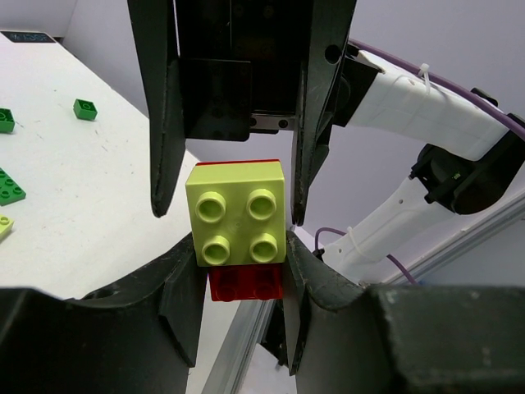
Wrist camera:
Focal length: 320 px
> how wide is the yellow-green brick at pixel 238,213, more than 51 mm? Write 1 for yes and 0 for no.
0
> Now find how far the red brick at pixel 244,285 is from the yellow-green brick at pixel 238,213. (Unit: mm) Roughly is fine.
They're about 36 mm apart.
